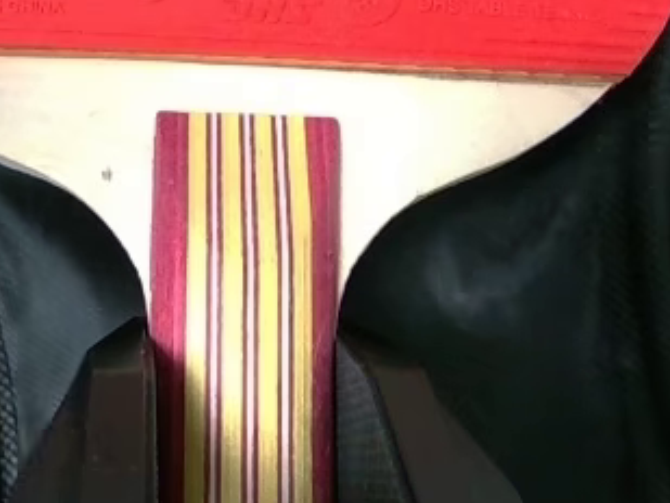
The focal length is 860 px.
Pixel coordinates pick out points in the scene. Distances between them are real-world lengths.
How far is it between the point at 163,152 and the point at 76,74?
0.058 feet

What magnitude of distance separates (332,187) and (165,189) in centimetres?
2.4

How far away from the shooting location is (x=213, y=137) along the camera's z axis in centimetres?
12.5

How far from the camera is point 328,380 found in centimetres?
12.2

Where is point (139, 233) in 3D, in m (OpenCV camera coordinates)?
(-0.029, -0.003, 0.124)

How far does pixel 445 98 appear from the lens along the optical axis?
133 mm

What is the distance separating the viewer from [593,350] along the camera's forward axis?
150 millimetres

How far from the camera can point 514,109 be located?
0.134m

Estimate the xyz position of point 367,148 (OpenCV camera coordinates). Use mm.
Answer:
(4, -15, 130)

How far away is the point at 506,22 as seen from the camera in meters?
0.134

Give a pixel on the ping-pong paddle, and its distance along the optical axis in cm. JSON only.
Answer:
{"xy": [239, 96], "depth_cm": 12.9}

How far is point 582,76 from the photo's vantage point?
0.447ft

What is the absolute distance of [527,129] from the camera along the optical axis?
0.134 meters

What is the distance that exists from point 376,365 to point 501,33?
0.055 m

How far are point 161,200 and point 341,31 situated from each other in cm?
3.7
